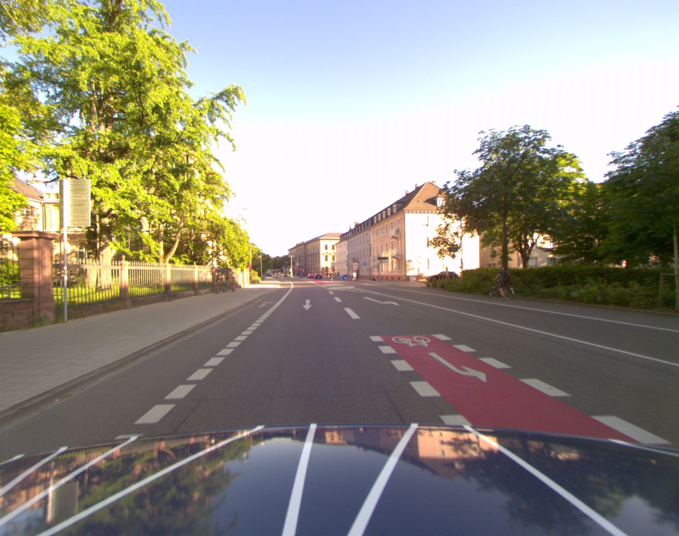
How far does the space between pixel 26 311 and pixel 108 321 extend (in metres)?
2.30

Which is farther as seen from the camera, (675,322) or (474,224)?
(474,224)

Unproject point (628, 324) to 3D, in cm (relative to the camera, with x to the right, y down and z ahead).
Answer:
(868, 173, 985)

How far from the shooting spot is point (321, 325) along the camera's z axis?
9.62m

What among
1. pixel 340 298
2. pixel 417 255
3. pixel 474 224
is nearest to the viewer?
pixel 340 298

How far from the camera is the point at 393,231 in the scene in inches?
2003

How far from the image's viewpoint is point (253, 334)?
27.5ft

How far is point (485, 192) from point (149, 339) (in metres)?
17.9

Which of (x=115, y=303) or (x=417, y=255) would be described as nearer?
(x=115, y=303)

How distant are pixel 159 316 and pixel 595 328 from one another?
14311 mm

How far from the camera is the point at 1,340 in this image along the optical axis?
22.2 ft

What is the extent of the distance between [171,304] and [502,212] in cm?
2133

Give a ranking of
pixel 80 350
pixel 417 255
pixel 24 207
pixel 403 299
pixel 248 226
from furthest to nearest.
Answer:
pixel 417 255 > pixel 248 226 > pixel 403 299 > pixel 24 207 > pixel 80 350

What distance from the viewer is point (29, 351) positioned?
590 centimetres

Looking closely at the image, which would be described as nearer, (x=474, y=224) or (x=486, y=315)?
(x=486, y=315)

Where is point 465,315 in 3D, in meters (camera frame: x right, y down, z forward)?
(4.42, 1.72, 11.06)

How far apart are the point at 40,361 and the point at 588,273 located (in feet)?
85.4

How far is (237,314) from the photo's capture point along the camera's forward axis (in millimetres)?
13053

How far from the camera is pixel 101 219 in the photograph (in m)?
15.1

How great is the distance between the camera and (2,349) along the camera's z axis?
594cm

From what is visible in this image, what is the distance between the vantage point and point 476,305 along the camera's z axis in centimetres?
1436

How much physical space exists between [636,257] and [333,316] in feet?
59.5

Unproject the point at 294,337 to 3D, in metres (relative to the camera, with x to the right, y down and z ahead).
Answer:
(-1.23, 1.85, 7.81)
